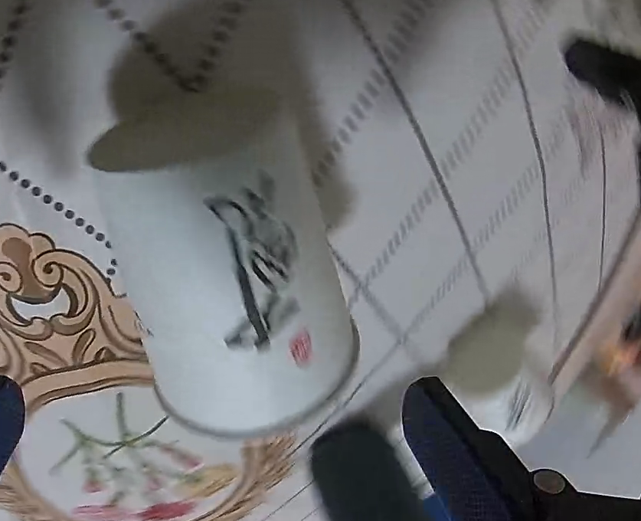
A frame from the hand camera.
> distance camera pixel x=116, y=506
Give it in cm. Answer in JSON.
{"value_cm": 27.5}
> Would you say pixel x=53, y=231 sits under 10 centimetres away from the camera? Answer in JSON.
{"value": false}
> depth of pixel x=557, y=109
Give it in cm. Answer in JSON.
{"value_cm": 19.1}
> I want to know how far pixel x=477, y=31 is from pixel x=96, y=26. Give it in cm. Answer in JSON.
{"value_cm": 12.6}
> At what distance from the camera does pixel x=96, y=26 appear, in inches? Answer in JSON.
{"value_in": 3.9}
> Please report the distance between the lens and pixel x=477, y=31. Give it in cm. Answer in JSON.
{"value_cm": 14.8}
